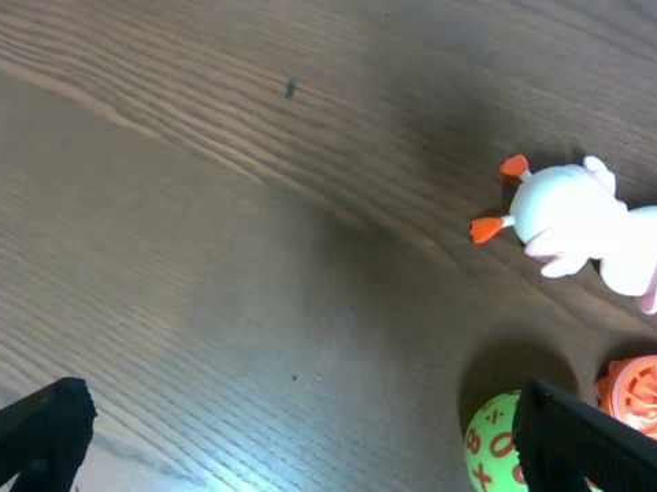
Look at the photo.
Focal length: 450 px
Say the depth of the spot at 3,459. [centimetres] About 6.8cm.
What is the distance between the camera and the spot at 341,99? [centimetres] About 31.2cm.
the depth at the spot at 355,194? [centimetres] About 29.6cm.
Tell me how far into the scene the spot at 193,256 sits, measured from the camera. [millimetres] About 287mm.
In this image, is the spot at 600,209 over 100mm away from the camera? Yes.
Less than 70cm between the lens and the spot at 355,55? Yes.
